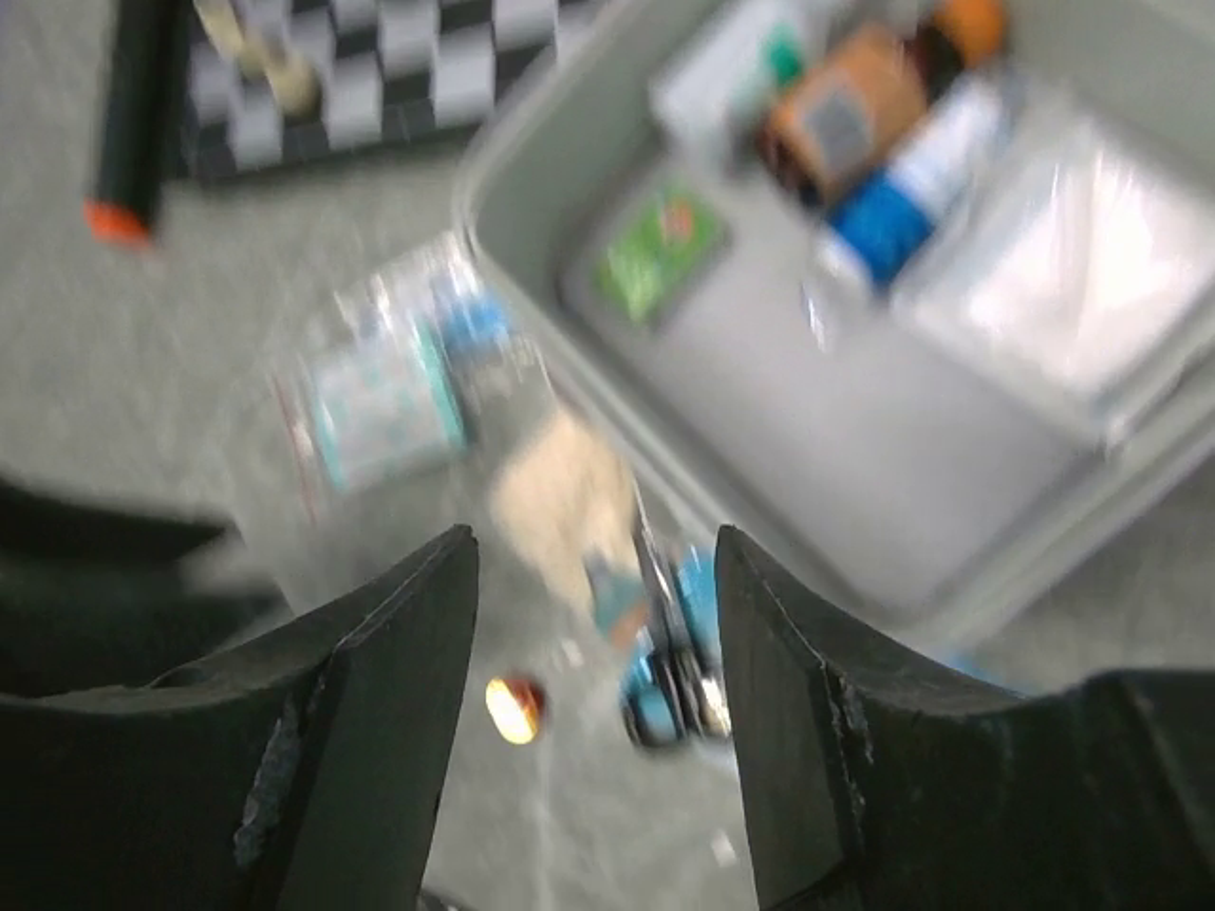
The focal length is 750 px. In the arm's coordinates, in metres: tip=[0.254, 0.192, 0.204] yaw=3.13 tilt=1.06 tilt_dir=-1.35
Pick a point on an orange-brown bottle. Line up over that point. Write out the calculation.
Orange-brown bottle: at (838, 124)
Where the gripper would land: (781, 553)
Error right in the image ≈ 0.036 m
Error up in the image ≈ 0.167 m
Image right, in the arm's axes = (cos(yaw), sin(yaw)) = (cos(3.13), sin(3.13)) = (-1.000, 0.012)
Image up, in the arm's axes = (-sin(yaw), cos(yaw)) = (-0.012, -1.000)
Move = error right × image right + error up × image up = 0.036 × (-1.000, 0.012) + 0.167 × (-0.012, -1.000) = (-0.038, -0.167) m
New position = tip + move = (0.254, 0.192) + (-0.038, -0.167) = (0.216, 0.025) m
Length of the move = √((-0.038)² + (-0.167)²) = 0.171 m
Lined up before moving (within 0.02 m)? 0.171 ≥ 0.02, so no
